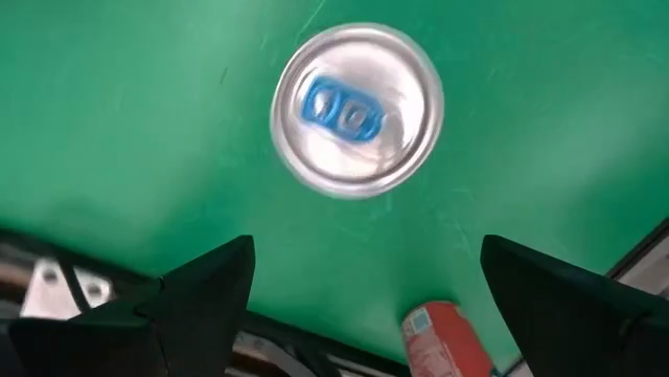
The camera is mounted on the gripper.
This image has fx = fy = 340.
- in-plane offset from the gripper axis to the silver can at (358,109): right 0.3 centimeters, then up 2.9 centimeters
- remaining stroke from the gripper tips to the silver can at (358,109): 14.5 centimeters
